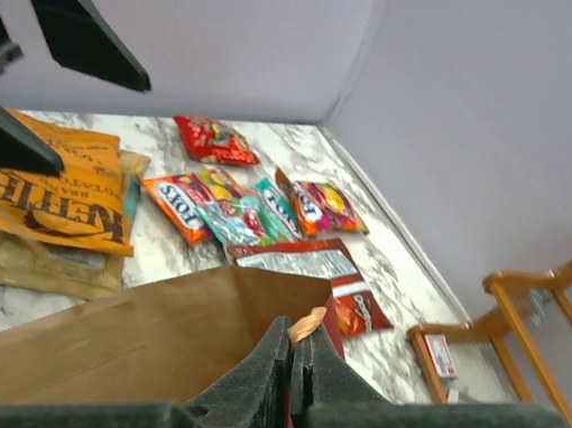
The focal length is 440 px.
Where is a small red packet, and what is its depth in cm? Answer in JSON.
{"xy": [214, 142], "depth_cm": 74.1}
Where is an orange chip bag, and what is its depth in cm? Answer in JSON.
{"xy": [182, 193], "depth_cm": 64.6}
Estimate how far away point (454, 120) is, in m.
0.759
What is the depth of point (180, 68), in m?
0.769
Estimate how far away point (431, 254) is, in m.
0.841
